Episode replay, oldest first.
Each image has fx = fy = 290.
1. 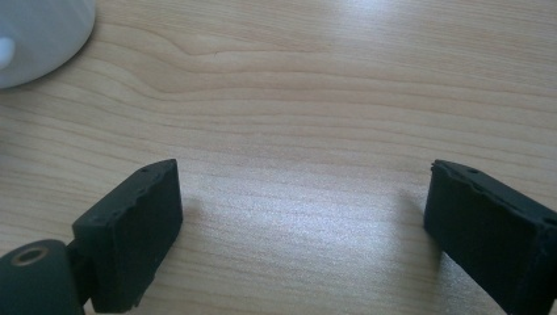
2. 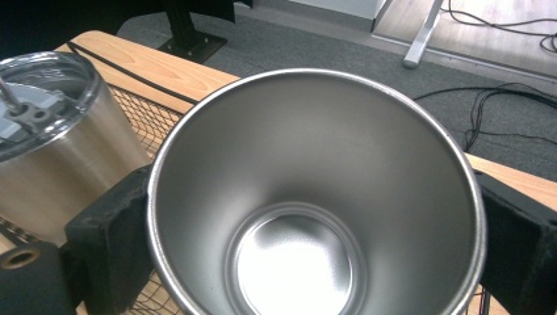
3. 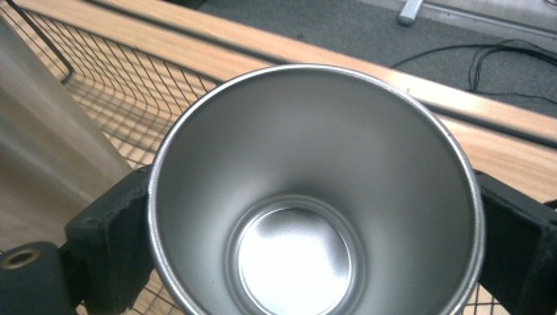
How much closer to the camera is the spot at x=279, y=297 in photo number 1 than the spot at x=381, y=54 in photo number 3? 114.9 centimetres
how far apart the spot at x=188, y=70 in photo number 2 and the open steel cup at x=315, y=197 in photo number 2 37.4 centimetres
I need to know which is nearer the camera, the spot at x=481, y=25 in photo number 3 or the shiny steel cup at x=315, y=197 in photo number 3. the shiny steel cup at x=315, y=197 in photo number 3
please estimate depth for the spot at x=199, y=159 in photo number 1 11.2 centimetres
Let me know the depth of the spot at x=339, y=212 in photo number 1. 10.3 centimetres
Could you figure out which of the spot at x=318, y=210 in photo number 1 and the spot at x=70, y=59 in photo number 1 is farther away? the spot at x=70, y=59 in photo number 1
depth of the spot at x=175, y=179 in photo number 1 8.2 centimetres
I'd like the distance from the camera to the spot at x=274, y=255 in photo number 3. 10.9 centimetres
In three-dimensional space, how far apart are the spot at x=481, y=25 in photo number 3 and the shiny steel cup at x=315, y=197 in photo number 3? 163.6 centimetres
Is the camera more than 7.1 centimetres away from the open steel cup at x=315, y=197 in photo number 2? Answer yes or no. yes
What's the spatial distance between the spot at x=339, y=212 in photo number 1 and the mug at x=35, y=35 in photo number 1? 14.0 centimetres
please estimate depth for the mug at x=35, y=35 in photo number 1 11.6 centimetres
